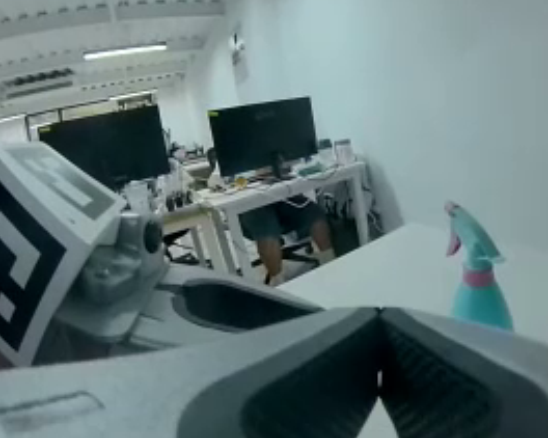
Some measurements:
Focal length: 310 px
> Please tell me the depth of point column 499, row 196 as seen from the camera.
approximately 1.1 meters
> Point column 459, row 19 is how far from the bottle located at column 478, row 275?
approximately 1.3 meters
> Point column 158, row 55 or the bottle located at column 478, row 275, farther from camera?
point column 158, row 55
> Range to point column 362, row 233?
approximately 1.9 meters
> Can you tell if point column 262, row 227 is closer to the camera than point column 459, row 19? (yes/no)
no
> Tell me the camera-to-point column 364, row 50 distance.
approximately 1.6 meters
